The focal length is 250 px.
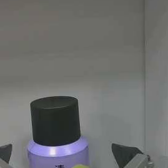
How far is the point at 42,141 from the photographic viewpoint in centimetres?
16.1

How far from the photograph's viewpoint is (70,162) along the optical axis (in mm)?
158

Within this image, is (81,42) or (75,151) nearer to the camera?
(75,151)

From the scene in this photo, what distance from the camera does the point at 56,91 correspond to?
22.5 centimetres

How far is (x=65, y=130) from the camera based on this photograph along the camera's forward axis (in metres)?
0.161

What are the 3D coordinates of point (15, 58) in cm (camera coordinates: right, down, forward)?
(-6.1, -2.3, 21.5)

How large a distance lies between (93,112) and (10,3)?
12.3 centimetres

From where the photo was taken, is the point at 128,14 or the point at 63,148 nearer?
the point at 63,148

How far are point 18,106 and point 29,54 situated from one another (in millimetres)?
49

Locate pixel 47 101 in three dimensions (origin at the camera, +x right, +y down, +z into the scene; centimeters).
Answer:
(-2.7, 1.3, 17.8)

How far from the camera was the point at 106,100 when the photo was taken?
0.234 m

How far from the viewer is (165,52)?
188mm

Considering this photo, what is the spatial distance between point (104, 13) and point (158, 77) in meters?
0.072

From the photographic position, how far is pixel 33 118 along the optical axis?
0.539ft

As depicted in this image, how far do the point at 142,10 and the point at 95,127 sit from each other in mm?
114

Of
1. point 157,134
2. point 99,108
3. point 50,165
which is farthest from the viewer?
point 99,108

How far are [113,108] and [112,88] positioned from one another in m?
0.020

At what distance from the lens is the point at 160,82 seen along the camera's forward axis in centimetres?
20.0

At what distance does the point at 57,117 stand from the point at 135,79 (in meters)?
0.102

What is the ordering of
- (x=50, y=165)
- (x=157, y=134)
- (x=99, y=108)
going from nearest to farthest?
(x=50, y=165)
(x=157, y=134)
(x=99, y=108)

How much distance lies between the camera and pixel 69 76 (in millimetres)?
224

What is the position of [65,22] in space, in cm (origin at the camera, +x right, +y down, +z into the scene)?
(-1.7, -5.3, 21.6)

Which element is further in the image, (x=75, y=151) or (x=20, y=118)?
(x=20, y=118)
